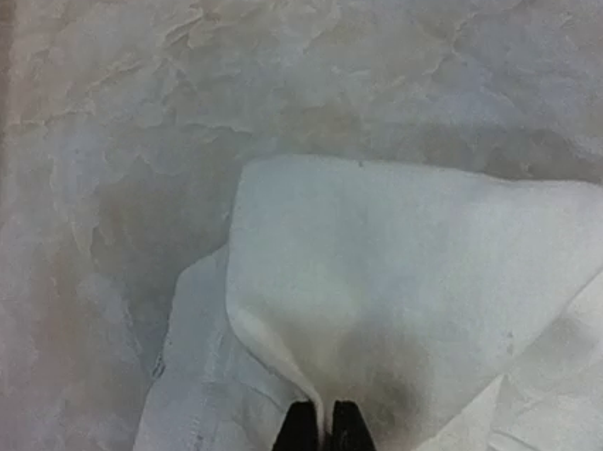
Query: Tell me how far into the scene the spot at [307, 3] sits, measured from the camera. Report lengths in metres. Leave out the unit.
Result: 0.219
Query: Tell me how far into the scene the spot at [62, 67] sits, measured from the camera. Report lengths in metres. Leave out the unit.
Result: 0.219
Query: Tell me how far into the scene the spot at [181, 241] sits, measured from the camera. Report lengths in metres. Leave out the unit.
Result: 0.196
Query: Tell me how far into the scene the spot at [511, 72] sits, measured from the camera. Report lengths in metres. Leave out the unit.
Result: 0.205
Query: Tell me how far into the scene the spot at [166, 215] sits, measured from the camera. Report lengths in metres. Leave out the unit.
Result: 0.199
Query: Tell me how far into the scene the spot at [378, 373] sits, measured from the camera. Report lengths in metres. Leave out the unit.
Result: 0.104
